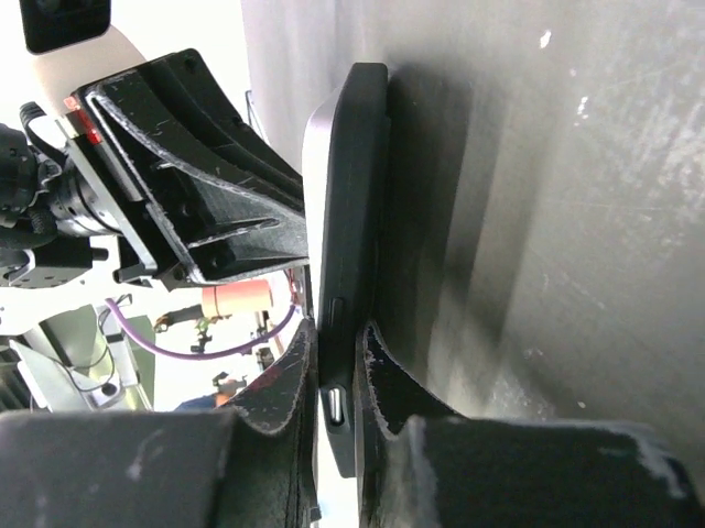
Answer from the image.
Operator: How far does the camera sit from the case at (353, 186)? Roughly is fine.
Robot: 0.12 meters.
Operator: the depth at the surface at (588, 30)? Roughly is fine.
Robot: 0.07 meters.
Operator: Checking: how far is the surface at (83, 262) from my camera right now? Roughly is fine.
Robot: 0.29 meters.
